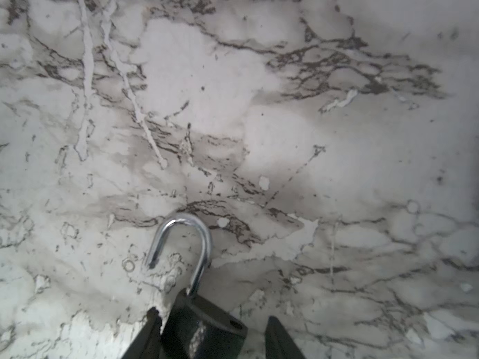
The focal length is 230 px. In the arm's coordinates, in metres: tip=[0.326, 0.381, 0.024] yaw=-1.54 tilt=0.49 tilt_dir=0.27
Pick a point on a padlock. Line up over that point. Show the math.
Padlock: pixel (201, 344)
Where the gripper would land: (214, 330)
Gap right in the image ≈ -0.003 m
Gap up in the image ≈ 0.000 m
Image right, in the arm's axes = (cos(yaw), sin(yaw)) = (cos(-1.54), sin(-1.54)) = (0.031, -1.000)
Image up, in the arm's axes = (-sin(yaw), cos(yaw)) = (1.000, 0.031)
Move = gap right × image right + gap up × image up = -0.003 × (0.031, -1.000) + 0.000 × (1.000, 0.031) = (0.000, 0.003) m
New position = tip + move = (0.326, 0.381) + (0.000, 0.003) = (0.326, 0.384) m
Distance to move = √(0.000² + 0.003²) = 0.003 m
Lined up before the move (within 0.02 m)? 0.003 < 0.02, so yes
